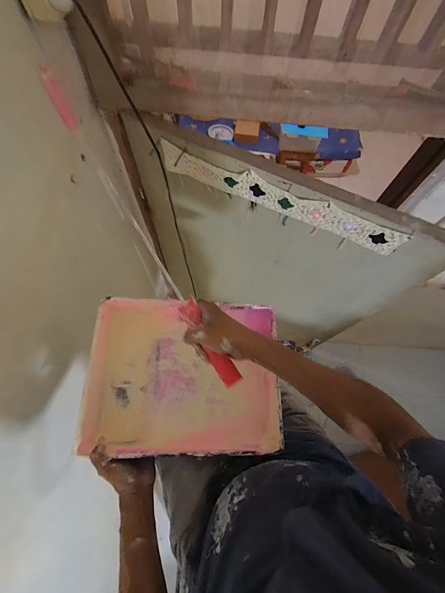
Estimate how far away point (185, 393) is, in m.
0.487
